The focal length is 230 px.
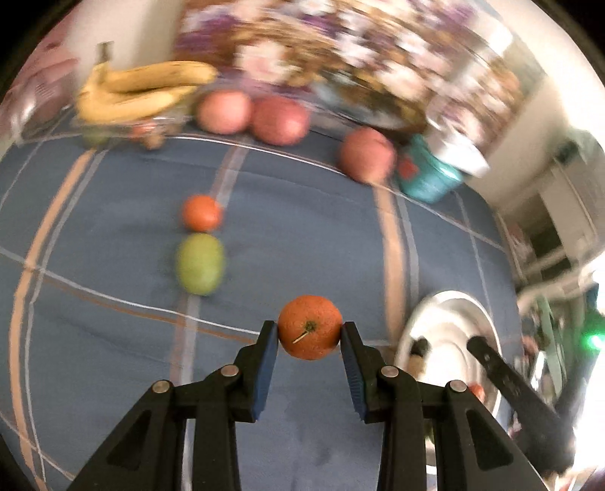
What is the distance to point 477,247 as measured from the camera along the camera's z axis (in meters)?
0.375

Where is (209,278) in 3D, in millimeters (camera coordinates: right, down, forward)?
(-77, 10, 174)

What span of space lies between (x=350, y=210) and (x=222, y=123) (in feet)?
0.672

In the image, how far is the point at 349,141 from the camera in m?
0.278

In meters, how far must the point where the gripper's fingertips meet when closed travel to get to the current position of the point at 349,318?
0.108

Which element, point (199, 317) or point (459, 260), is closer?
point (199, 317)

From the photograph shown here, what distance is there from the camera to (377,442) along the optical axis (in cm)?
18.3

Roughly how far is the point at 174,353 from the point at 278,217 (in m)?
0.170

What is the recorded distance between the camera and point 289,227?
244mm

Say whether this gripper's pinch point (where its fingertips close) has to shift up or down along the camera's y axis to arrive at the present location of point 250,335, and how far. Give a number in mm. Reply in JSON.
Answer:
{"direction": "down", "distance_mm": 27}

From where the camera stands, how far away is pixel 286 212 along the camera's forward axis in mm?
250

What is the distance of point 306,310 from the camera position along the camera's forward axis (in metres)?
0.123

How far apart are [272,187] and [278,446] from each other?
0.884ft

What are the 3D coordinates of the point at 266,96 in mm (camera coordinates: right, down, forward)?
(-53, -228, 251)

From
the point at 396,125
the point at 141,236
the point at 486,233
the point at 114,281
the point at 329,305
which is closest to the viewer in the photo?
the point at 329,305

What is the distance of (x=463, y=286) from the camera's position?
308mm

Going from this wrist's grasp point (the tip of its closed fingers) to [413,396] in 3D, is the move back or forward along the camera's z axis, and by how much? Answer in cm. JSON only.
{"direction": "back", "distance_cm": 7.1}

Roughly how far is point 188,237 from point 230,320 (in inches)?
3.59

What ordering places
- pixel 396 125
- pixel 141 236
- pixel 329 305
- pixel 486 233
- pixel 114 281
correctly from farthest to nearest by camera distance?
pixel 486 233 → pixel 396 125 → pixel 141 236 → pixel 114 281 → pixel 329 305

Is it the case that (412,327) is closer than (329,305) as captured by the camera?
No

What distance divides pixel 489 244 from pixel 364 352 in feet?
1.702

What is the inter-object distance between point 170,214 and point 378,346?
0.257m

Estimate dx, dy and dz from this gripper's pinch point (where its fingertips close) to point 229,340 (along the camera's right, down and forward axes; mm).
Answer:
(-65, 30, 53)

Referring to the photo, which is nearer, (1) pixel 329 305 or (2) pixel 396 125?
(1) pixel 329 305

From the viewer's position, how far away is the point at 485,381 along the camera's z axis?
0.244 m

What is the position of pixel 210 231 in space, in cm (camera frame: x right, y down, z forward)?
(-9.4, -3.3, 21.3)

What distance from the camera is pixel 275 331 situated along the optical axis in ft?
0.369
